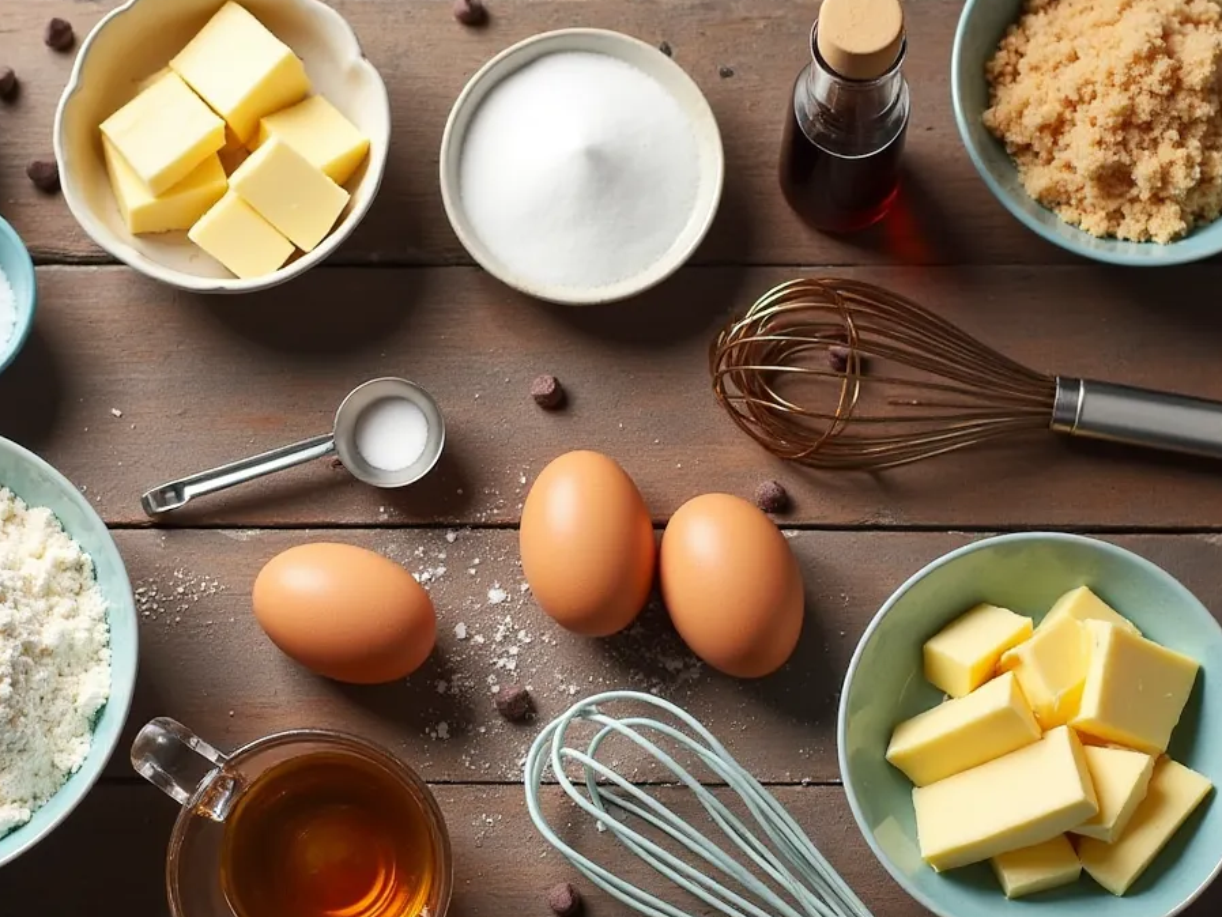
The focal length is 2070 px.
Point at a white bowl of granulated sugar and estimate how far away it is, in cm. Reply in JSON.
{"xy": [581, 168], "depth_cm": 67.9}
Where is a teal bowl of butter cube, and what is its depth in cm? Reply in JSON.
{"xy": [1047, 743], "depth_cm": 62.7}
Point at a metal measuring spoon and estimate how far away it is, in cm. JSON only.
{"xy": [319, 449], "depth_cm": 68.4}
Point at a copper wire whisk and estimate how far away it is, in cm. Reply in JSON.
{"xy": [936, 391], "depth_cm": 69.0}
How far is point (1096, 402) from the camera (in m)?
0.671
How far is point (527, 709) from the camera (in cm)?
67.9
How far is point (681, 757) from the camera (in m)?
0.677
